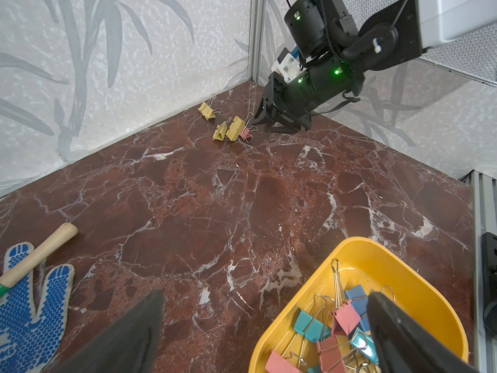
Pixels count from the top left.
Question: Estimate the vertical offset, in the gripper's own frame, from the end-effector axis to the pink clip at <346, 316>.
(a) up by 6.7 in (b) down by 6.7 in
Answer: (b) down by 6.7 in

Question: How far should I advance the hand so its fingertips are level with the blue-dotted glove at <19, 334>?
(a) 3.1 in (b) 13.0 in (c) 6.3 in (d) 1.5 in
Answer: (a) 3.1 in

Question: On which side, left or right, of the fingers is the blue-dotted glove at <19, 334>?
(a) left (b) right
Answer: (a) left

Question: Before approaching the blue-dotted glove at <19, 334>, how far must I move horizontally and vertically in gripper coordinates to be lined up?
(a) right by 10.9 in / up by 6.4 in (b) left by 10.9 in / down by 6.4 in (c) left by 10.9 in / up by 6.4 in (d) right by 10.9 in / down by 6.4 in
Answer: (b) left by 10.9 in / down by 6.4 in

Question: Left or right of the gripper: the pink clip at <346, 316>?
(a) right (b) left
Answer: (a) right

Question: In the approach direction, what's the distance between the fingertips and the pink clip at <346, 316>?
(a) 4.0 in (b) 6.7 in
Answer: (a) 4.0 in

